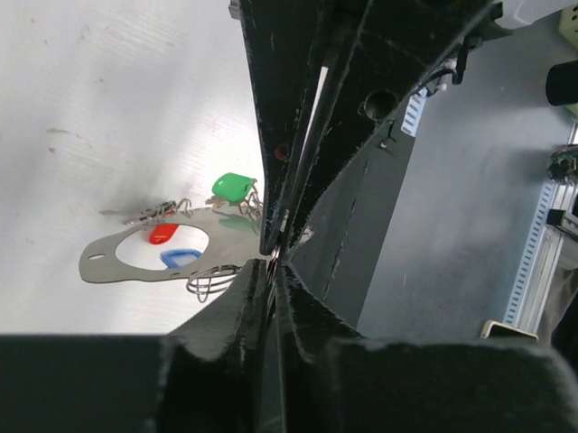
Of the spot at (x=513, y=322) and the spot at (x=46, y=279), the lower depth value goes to the spot at (x=46, y=279).
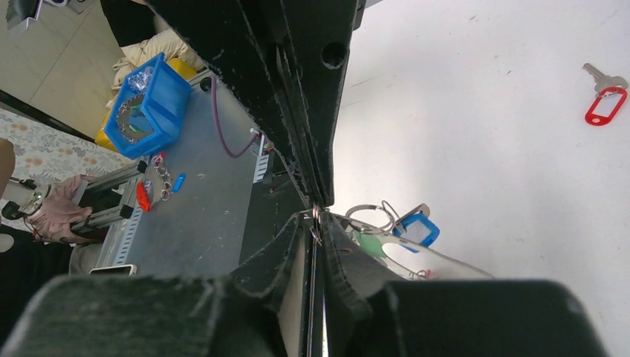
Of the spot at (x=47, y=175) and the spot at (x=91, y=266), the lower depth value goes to the spot at (x=91, y=266).
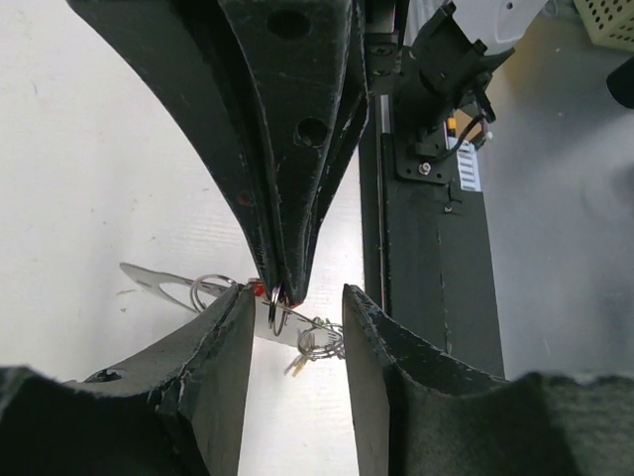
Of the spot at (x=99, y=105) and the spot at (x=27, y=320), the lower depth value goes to the spot at (x=27, y=320).
